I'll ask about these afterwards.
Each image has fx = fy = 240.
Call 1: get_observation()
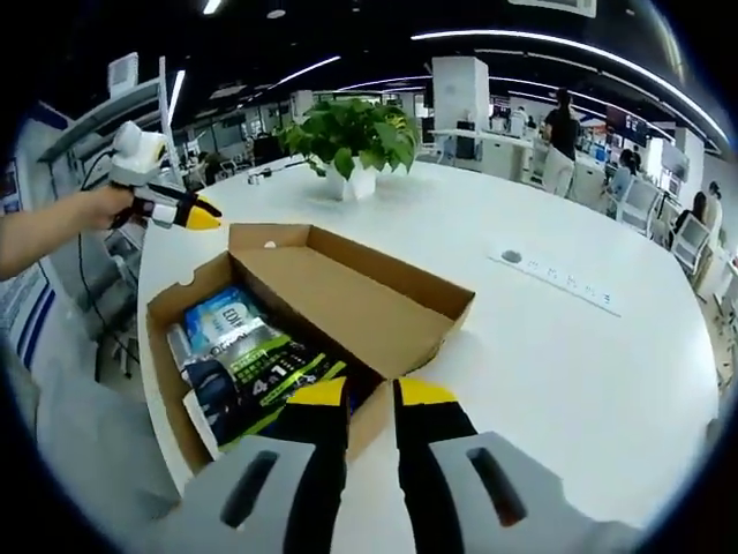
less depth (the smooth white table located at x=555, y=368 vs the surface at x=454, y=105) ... the smooth white table located at x=555, y=368
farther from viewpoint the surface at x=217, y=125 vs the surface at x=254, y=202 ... the surface at x=217, y=125
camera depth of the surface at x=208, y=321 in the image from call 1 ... 0.3 m
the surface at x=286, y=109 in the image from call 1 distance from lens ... 5.2 m
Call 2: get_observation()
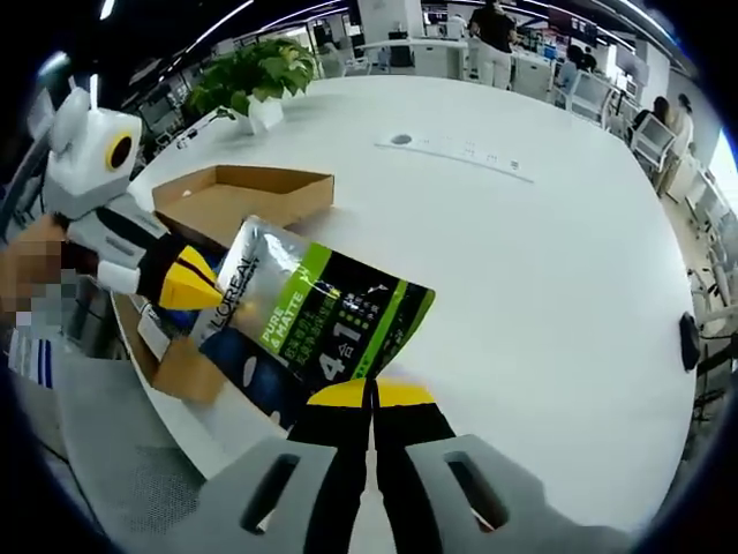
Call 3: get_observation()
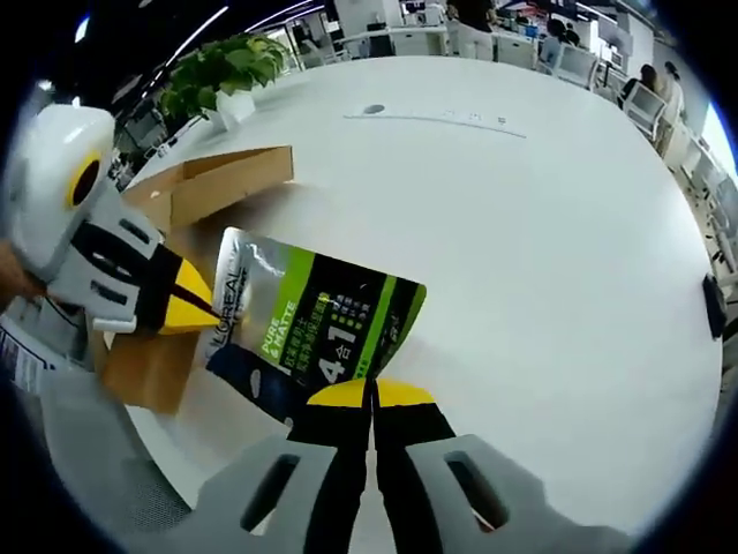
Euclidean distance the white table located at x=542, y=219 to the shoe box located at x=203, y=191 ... 0.3 m
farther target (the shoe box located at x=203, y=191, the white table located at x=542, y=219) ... the white table
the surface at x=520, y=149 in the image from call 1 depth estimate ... 2.3 m
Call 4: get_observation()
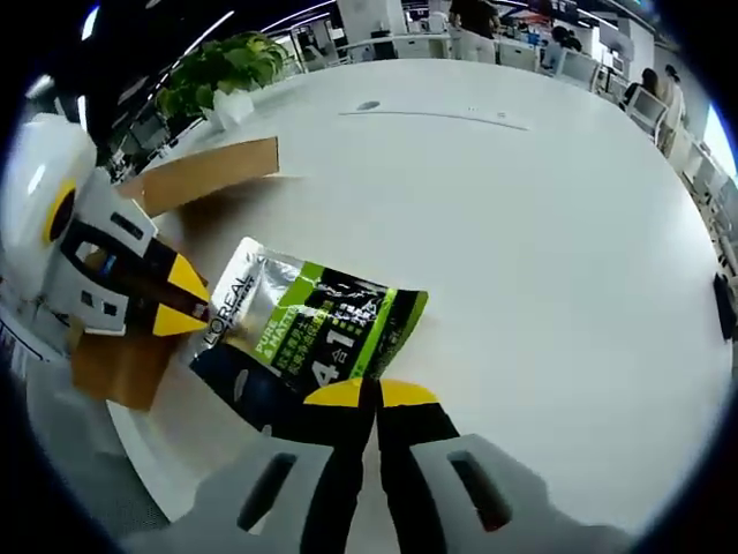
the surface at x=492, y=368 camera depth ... 0.1 m
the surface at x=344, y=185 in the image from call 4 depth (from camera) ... 0.2 m
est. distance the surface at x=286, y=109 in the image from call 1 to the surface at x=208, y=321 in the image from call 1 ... 6.9 m
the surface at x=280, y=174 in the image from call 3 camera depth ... 0.2 m
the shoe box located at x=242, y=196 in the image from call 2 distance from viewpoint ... 0.3 m
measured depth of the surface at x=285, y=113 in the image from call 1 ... 5.2 m
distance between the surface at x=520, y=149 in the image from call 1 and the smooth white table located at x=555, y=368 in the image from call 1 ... 3.2 m
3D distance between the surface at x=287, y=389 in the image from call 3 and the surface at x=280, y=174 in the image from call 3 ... 0.2 m
